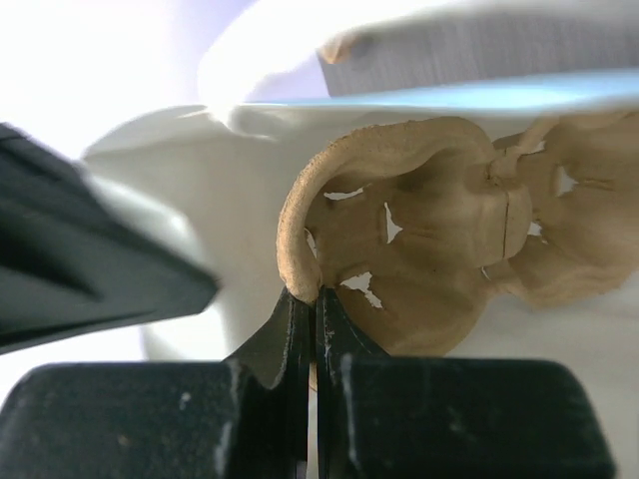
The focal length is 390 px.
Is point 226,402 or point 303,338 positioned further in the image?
point 303,338

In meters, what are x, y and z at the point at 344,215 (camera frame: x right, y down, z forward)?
(0.009, -0.010, 0.153)

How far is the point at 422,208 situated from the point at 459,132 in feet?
0.124

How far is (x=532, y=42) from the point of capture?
1.075 ft

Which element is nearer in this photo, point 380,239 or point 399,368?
point 399,368

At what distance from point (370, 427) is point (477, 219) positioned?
0.140m

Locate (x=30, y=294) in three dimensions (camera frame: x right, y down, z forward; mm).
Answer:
(-89, 16, 119)

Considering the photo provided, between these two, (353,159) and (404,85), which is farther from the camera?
(404,85)

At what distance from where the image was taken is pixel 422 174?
0.156m

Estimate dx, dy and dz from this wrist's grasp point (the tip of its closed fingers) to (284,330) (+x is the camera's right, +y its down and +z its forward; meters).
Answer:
(-0.005, 0.003, -0.056)

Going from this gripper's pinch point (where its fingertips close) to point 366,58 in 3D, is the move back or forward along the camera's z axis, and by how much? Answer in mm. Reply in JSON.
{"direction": "forward", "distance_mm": 420}

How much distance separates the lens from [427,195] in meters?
0.160

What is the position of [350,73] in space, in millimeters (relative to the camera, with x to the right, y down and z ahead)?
(49, -271, 628)

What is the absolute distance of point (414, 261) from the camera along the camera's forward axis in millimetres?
172

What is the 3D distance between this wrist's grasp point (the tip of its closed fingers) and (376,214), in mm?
42

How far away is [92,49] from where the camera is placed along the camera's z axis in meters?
0.605

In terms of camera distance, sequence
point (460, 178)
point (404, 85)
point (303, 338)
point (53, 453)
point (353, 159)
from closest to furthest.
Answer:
point (53, 453)
point (303, 338)
point (353, 159)
point (460, 178)
point (404, 85)

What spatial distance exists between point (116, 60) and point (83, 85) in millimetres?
65

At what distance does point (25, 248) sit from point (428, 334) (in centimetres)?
14.3

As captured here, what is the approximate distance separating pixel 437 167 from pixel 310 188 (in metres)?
0.062

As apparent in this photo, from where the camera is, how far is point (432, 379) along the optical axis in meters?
0.033

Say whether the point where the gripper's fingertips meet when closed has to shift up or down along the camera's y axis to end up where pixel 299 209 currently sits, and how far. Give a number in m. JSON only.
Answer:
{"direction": "up", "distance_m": 0.028}

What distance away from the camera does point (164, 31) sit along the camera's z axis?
2.086ft

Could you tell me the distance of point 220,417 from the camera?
31 millimetres

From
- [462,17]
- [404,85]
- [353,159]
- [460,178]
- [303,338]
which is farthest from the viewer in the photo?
[404,85]

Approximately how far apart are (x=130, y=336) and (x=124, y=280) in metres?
0.622

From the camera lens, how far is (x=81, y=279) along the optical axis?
120 mm
